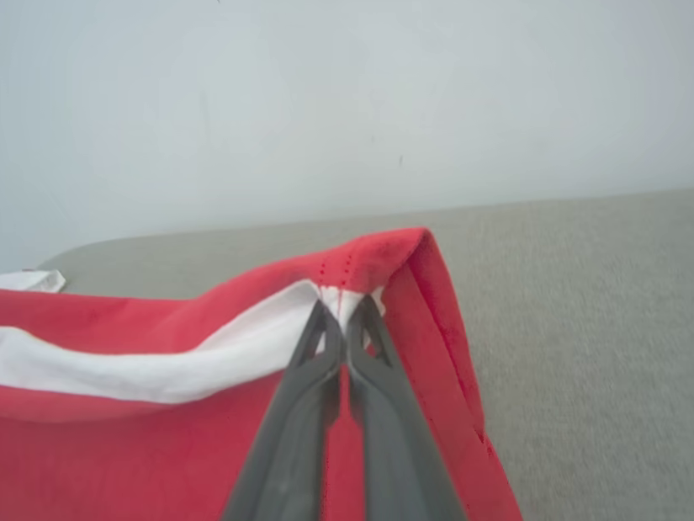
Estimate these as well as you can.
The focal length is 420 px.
the depth at pixel (412, 71)? Answer: 53.5 centimeters
the depth at pixel (271, 13)? Answer: 54.7 centimeters
the depth at pixel (522, 13)? Answer: 46.9 centimeters
the depth at pixel (508, 352)? Answer: 29.1 centimeters
the depth at pixel (357, 51)? Answer: 54.1 centimeters
the depth at pixel (291, 44)? Answer: 55.9 centimeters
